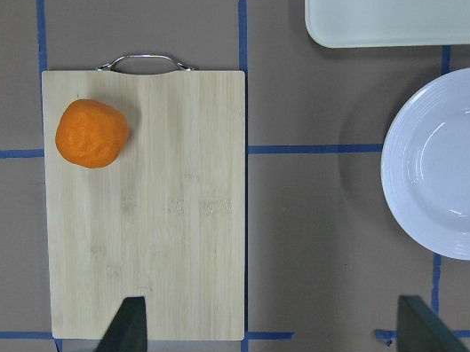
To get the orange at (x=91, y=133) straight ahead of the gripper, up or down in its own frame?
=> Up.
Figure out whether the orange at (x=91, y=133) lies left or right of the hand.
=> Left.
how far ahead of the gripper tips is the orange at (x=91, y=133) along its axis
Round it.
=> 11 in.
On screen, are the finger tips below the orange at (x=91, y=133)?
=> Yes.
